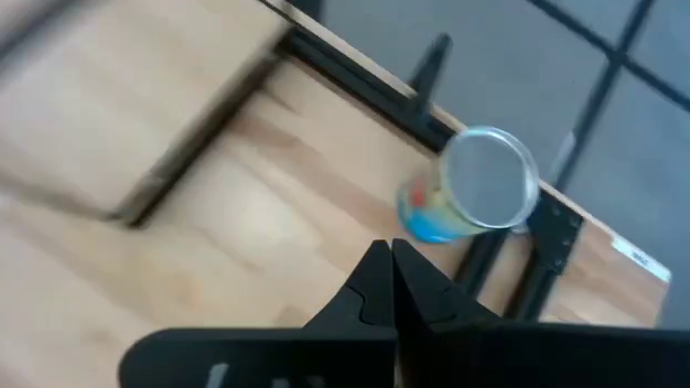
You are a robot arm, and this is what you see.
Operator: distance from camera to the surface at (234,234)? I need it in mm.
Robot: 291 mm
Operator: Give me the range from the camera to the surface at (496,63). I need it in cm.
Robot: 142.2 cm
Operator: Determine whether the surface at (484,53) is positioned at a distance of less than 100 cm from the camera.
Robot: no
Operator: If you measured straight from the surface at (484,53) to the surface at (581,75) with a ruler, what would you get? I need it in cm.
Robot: 45.1 cm
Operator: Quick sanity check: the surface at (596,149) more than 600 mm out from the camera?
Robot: yes
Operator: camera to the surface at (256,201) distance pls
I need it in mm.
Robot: 301 mm
